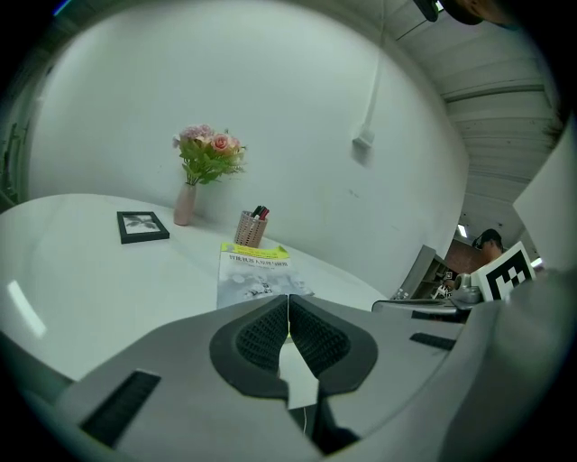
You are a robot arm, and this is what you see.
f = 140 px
The point at (253, 310) is it farther from camera than the point at (360, 120)?
(A) Yes (B) No

B

Find the distance between the point at (302, 334) and the camera.
(A) 0.081 m (B) 0.040 m

A

How far is the point at (392, 256) from where the picture was taken?
(A) 0.821 m (B) 1.260 m (C) 0.534 m (D) 0.348 m

A

How far does the point at (360, 120) sit from the point at (302, 334)?
(A) 3.267 m (B) 1.649 m (C) 0.832 m

C

